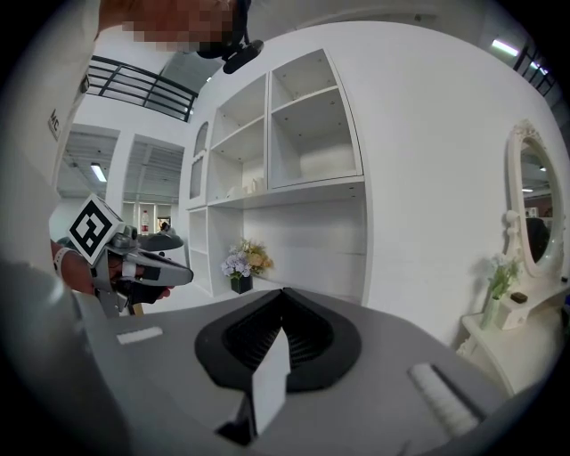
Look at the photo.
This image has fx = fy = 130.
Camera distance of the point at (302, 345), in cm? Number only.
7.5
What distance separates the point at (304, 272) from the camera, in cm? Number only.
61.9
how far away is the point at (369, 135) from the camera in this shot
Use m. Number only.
0.438
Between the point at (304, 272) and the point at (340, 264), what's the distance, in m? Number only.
0.178
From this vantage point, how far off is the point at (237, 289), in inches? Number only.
27.4
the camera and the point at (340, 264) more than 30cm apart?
Yes
